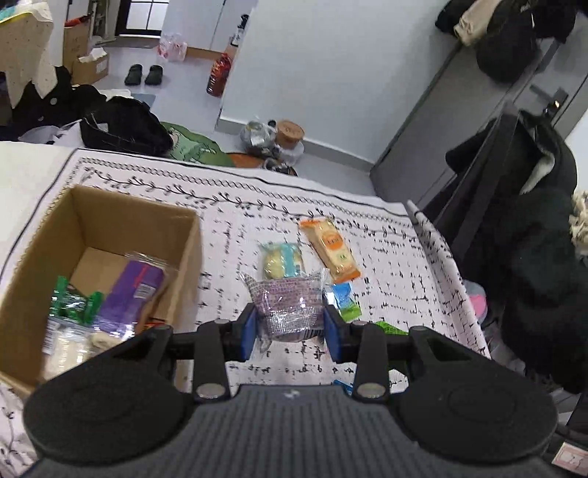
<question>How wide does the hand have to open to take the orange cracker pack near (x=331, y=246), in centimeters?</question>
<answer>I'd say 4.3 centimeters.</answer>
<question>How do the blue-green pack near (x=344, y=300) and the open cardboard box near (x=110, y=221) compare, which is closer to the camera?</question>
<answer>Looks like the open cardboard box.</answer>
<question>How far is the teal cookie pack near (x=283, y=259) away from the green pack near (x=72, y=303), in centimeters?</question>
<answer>Roughly 23.9 centimeters.</answer>
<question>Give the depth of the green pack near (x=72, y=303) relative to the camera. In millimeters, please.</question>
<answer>Around 193 millimeters.</answer>
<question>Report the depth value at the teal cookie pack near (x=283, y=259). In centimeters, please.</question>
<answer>Estimated at 32.0 centimeters.</answer>
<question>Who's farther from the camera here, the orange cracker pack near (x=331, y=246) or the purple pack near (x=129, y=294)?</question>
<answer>Looks like the orange cracker pack.</answer>
